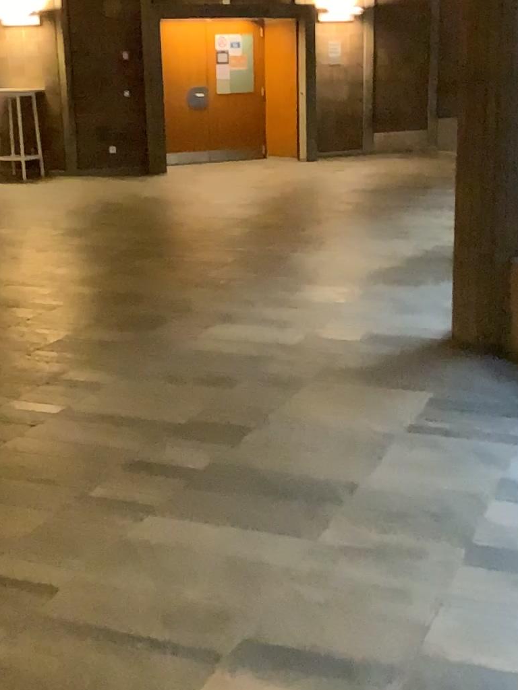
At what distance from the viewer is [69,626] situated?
2.93 meters

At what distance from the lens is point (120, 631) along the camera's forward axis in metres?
2.91

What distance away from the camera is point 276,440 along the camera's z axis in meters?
4.32

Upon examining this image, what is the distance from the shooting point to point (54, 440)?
14.3 ft

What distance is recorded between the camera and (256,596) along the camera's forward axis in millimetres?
3090

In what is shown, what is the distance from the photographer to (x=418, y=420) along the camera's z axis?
4.53 m

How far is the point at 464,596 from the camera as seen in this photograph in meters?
3.06

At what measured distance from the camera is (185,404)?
4.75m
